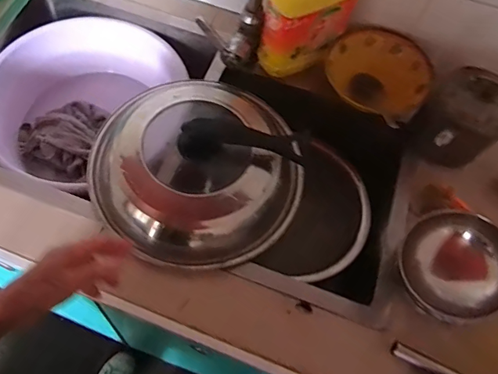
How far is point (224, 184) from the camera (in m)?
0.608
